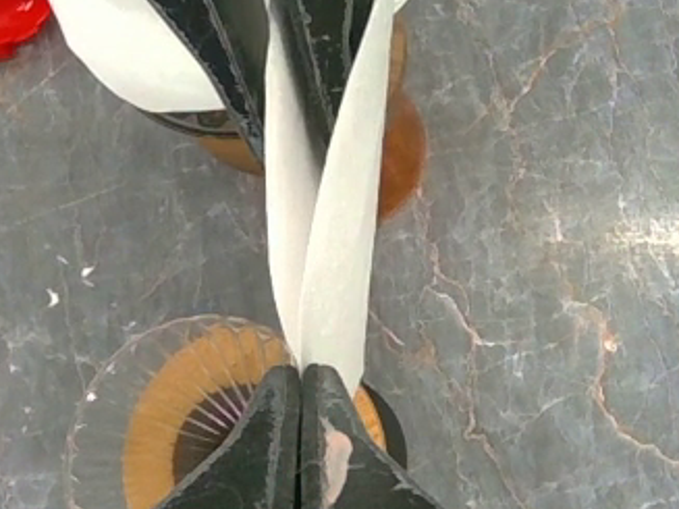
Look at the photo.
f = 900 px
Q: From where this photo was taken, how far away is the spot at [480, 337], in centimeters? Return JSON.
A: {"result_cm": 46.6}
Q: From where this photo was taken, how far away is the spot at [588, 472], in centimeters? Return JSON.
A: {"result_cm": 44.3}
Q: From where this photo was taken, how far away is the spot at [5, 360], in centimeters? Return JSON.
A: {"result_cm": 51.0}
